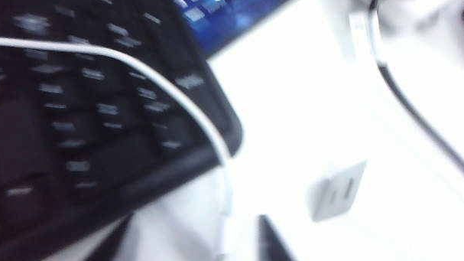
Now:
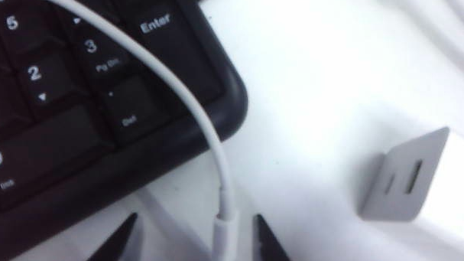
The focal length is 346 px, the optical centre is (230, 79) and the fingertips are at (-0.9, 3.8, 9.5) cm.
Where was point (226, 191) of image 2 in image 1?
[230, 195]
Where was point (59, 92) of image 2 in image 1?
[129, 124]
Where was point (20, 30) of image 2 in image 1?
[101, 80]
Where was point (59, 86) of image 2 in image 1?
[129, 119]
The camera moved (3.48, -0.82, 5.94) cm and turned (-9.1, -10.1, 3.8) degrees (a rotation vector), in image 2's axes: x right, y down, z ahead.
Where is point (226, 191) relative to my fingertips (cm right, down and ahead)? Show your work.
In image 1: (230, 195)
Lens distortion: small
With the camera's turn undone = (230, 195) rotated by (9.1, 10.1, -3.8) degrees = (296, 136)
Shift in x = 296 − 226 = 70 px
Pixels from centre = 296 − 230 = 66 px
Depth = (focal length × move right − pixels from centre × move ahead) ÷ shift = (346 × 3.48 − 66 × 5.94) ÷ 70 = (1204.08 − 392.04) ÷ 70 = 812.04 ÷ 70 = 11.6 cm
Right of the camera = (x − centre x) × depth ÷ focal length = (226 − 230) × 11.6 ÷ 346 = -0.1 cm
Down from the camera = (y − centre y) × depth ÷ focal length = (191 − 79) × 11.6 ÷ 346 = 3.8 cm
From the fingertips = (right, down, depth) − fingertips = (-0.1, 3.8, 11.6) − (-0.9, 3.8, 9.5) = (0.8, 0.0, 2.1) cm
Between the fingers? no
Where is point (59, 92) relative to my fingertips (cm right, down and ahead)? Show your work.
In image 1: (129, 124)
Lens distortion: small
With the camera's turn undone = (129, 124) rotated by (9.1, 10.1, -3.8) degrees = (194, 72)
Shift in x = 194 − 59 = 135 px
Pixels from centre = 194 − 230 = -36 px
Depth = (focal length × move right − pixels from centre × move ahead) ÷ shift = (346 × 3.48 − (-36) × 5.94) ÷ 135 = (1204.08 − (-213.84)) ÷ 135 = 1417.92 ÷ 135 = 10.5 cm
Right of the camera = (x − centre x) × depth ÷ focal length = (59 − 230) × 10.5 ÷ 346 = -5.2 cm
Down from the camera = (y − centre y) × depth ÷ focal length = (92 − 79) × 10.5 ÷ 346 = 0.4 cm
From the fingertips = (right, down, depth) − fingertips = (-5.2, 0.4, 10.5) − (-0.9, 3.8, 9.5) = (-4.3, -3.4, 1.0) cm
Between the fingers? no
